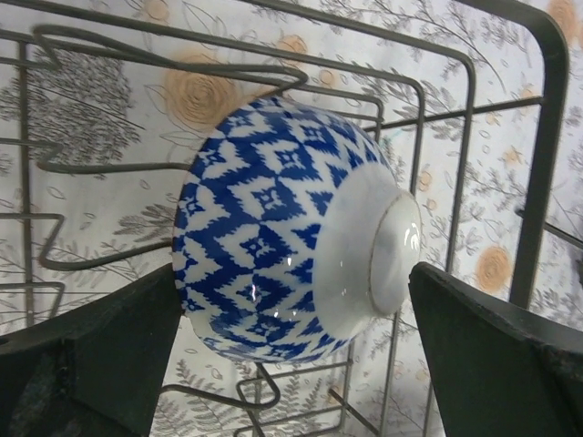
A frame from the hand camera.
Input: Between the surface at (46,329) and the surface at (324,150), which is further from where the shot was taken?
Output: The surface at (324,150)
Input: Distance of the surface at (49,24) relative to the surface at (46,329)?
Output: Approximately 6.0 inches
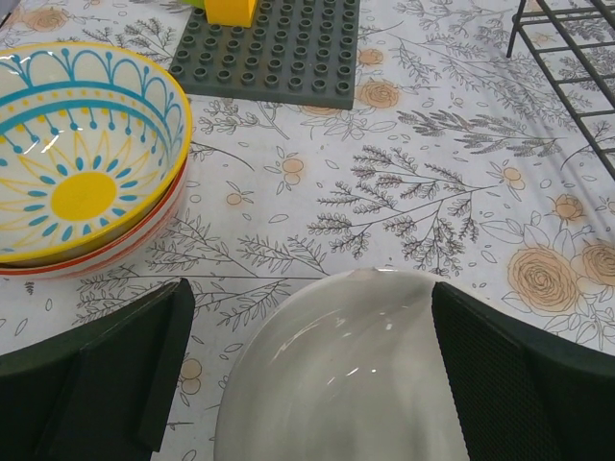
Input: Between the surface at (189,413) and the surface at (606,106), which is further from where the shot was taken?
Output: The surface at (606,106)
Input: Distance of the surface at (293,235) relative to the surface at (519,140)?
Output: Approximately 6.6 inches
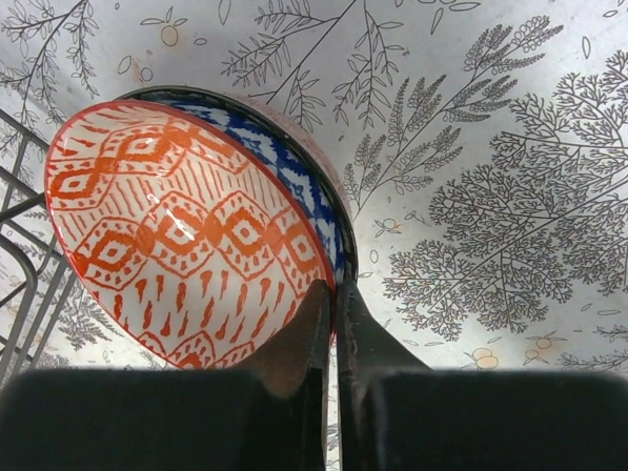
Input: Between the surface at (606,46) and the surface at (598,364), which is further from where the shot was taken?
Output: The surface at (598,364)
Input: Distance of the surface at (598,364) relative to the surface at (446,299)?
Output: Approximately 3.1 inches
